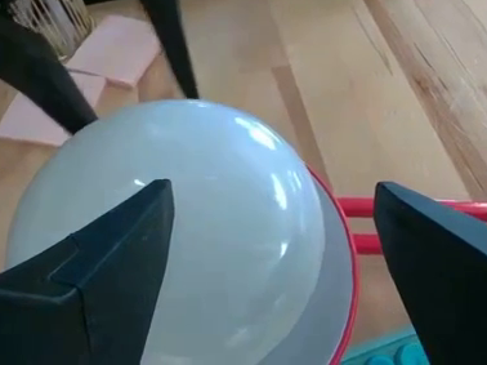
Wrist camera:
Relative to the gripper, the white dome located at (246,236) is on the left.
